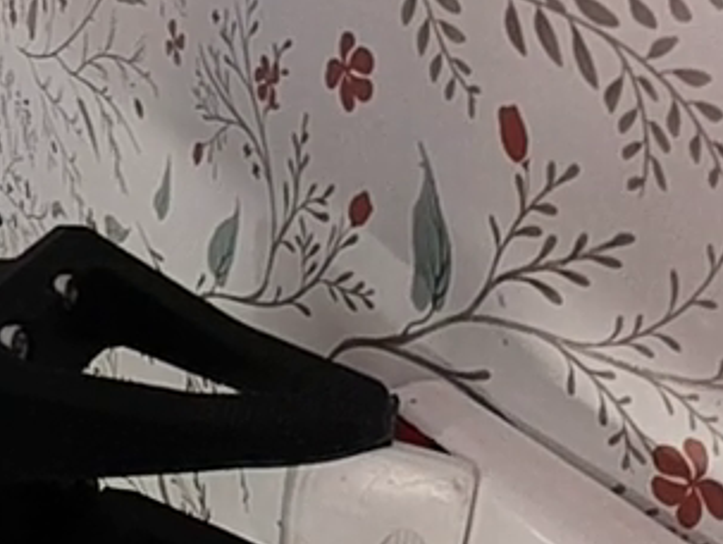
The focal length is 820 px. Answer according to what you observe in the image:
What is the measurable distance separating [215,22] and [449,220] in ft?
0.34

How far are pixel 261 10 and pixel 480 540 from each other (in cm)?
13.4

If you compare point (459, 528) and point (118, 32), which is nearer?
point (459, 528)

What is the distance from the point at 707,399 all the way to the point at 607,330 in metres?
0.02

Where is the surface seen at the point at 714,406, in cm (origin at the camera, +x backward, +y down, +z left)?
(-11.0, 1.9, -5.1)

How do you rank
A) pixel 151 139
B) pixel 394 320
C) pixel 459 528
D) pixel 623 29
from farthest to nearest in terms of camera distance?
pixel 151 139, pixel 394 320, pixel 459 528, pixel 623 29

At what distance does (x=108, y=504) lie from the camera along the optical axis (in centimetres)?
18.8

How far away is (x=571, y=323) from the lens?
0.430ft

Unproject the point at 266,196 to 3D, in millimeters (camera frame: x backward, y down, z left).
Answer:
(-209, -19, 24)

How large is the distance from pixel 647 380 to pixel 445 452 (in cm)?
4.0

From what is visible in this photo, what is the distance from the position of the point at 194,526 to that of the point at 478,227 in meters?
0.10

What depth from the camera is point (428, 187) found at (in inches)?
6.14

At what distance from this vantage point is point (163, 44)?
247mm

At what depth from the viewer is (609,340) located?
12.5cm

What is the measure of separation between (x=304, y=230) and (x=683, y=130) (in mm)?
107

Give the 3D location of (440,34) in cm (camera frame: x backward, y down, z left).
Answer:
(-14.5, -4.3, -1.5)

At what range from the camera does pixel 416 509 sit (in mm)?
135

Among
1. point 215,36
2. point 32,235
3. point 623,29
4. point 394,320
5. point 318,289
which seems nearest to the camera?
point 623,29

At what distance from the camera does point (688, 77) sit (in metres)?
0.10

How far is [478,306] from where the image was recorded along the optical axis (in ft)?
0.49

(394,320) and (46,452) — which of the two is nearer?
(46,452)

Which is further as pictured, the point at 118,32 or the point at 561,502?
the point at 118,32

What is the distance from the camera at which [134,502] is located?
189 millimetres
